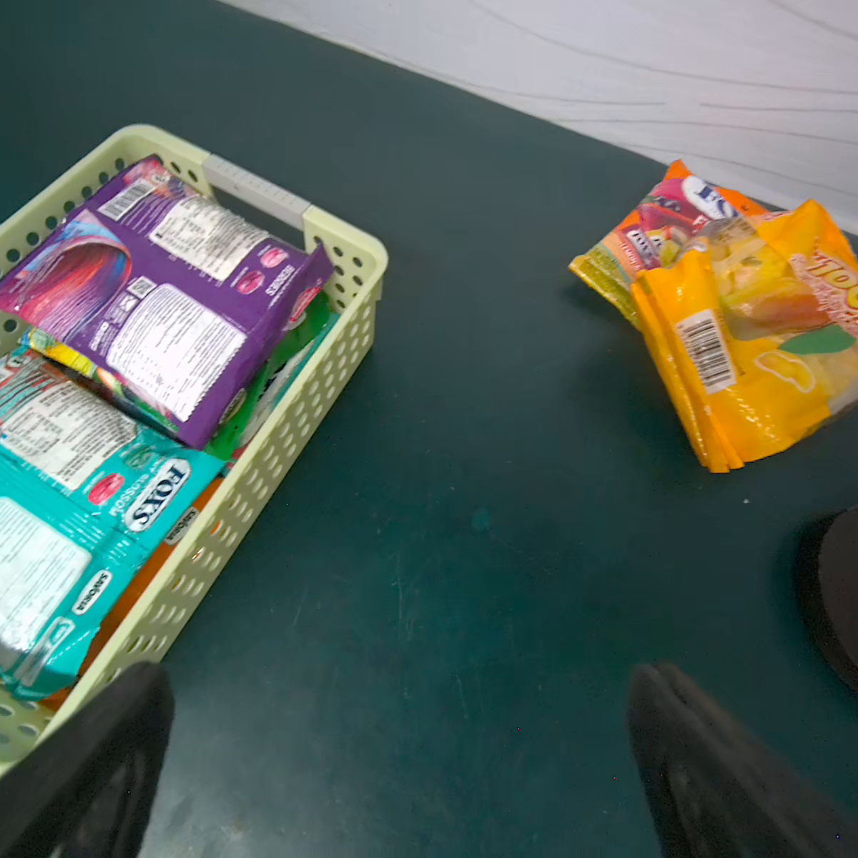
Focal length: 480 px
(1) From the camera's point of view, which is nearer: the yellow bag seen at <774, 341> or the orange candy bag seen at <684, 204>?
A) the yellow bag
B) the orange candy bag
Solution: A
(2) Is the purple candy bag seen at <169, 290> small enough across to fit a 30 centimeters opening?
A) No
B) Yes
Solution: B
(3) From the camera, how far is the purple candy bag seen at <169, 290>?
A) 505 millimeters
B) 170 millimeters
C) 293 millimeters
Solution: C
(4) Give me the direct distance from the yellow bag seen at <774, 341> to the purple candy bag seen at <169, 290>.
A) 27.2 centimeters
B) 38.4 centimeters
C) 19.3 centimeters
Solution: B
